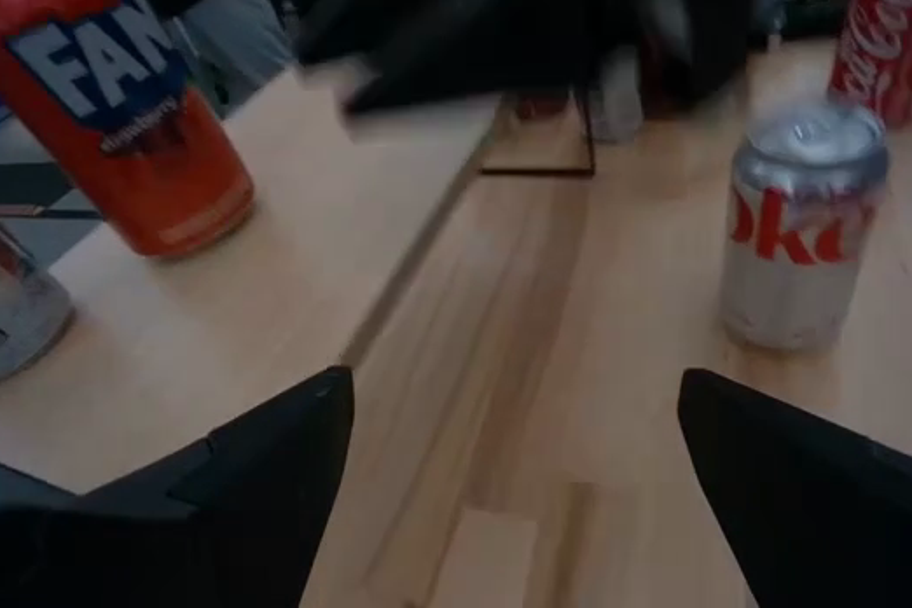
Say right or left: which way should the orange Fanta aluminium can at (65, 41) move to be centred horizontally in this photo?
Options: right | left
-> right
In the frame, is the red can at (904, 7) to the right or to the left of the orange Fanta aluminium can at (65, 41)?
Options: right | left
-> right
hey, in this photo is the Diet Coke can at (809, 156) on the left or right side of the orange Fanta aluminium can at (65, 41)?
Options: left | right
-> right
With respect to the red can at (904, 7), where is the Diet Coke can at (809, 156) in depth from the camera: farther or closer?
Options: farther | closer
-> closer
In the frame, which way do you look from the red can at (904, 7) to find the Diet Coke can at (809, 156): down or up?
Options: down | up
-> down
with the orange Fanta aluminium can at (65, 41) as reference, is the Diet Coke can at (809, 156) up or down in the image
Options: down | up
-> down
